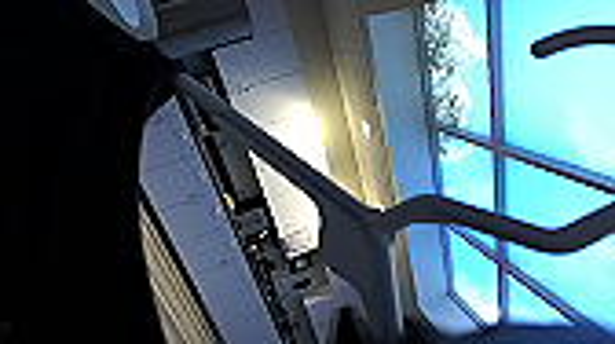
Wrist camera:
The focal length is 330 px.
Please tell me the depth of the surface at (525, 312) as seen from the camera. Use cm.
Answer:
about 428.1 cm
